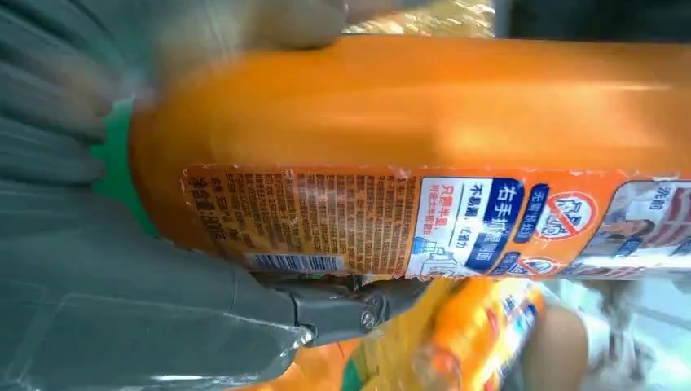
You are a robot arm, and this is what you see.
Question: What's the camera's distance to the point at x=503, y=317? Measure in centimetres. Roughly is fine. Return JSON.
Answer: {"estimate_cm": 43}

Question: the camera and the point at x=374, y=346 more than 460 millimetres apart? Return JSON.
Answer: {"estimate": false}

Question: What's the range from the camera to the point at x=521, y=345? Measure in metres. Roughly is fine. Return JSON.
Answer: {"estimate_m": 0.53}

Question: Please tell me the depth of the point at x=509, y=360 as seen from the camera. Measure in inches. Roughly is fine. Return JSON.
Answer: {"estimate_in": 20}

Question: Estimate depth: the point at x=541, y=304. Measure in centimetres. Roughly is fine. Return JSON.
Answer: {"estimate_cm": 58}

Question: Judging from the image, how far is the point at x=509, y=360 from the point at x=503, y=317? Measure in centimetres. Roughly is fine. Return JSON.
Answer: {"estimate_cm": 13}

